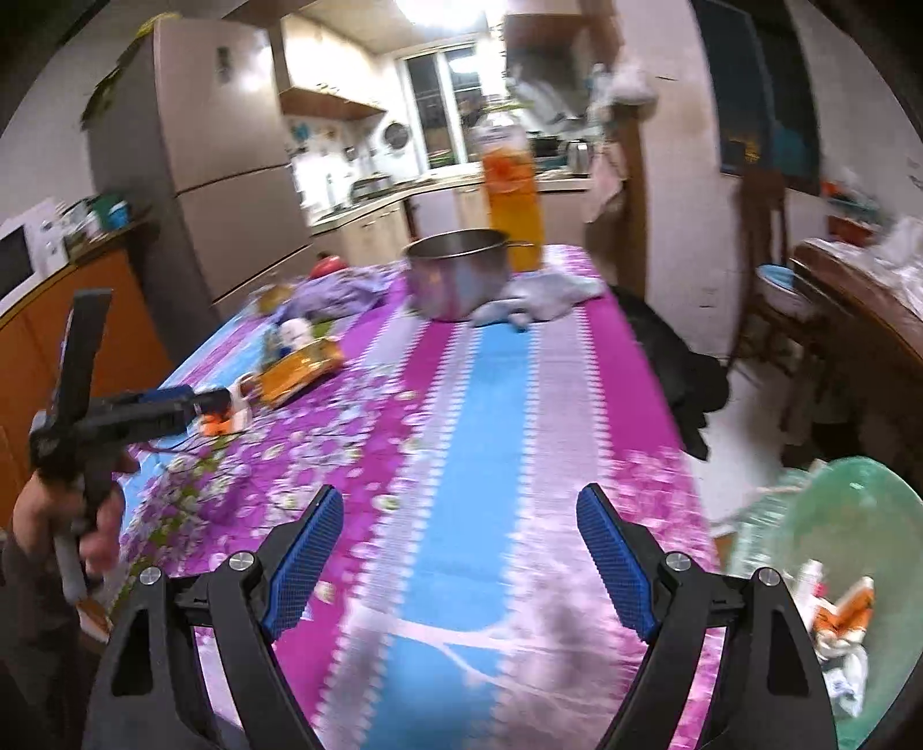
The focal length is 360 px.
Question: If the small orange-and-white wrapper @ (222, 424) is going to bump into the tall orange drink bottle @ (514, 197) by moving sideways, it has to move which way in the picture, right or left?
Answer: right

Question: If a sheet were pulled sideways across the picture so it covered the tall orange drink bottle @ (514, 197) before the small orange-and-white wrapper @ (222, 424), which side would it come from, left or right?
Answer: right

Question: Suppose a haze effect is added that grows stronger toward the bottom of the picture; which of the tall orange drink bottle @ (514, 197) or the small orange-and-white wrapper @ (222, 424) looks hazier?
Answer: the small orange-and-white wrapper

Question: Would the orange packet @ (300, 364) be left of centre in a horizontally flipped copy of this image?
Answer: no

